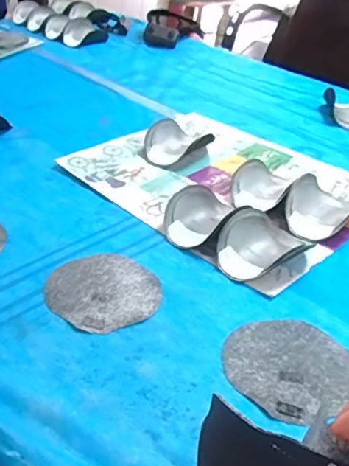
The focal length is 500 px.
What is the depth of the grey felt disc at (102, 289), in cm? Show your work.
Endpoints: (43, 294), (162, 294)
True span ≈ 15.6 cm
Apparent span = 162 − 43 = 119 px
Depth = focal length × true span ÷ apparent span = 500 × 15.6 ÷ 119 = 65.5 cm
